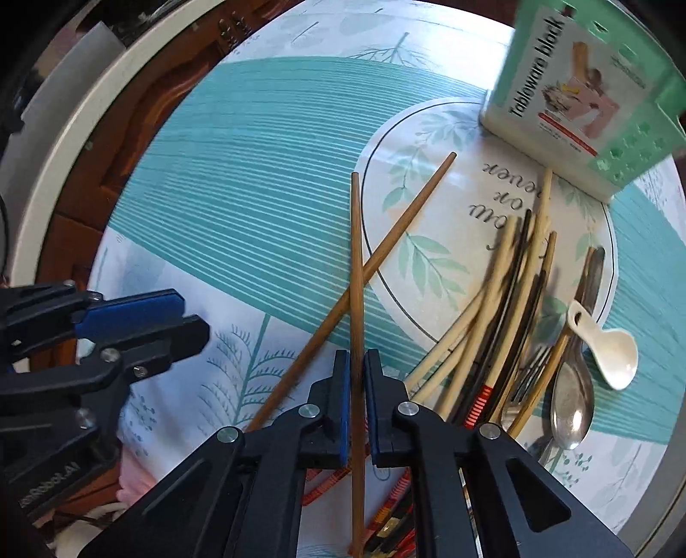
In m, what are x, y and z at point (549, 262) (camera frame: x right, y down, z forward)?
(0.132, -0.020, 0.140)

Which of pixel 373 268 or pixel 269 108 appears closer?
pixel 373 268

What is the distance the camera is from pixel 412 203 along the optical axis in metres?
0.159

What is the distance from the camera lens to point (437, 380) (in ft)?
0.468

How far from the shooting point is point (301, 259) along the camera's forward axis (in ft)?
0.535

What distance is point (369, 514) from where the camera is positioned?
5.32 inches

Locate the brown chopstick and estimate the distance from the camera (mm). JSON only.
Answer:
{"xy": [355, 266], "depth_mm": 149}

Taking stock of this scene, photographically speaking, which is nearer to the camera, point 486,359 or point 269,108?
point 486,359

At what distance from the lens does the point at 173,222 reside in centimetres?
17.9

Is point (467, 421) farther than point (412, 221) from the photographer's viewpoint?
No

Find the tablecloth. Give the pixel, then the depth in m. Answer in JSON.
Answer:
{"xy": [257, 180], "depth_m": 0.175}

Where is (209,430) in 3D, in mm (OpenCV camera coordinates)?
(-107, 102, 154)

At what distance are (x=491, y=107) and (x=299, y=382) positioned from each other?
9.30 inches

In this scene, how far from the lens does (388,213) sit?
162 mm

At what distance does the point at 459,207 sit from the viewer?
6.22 inches

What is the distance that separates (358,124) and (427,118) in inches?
2.20

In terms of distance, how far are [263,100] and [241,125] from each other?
0.035m

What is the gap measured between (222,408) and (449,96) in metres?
0.310

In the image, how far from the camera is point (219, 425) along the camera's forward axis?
6.07 inches
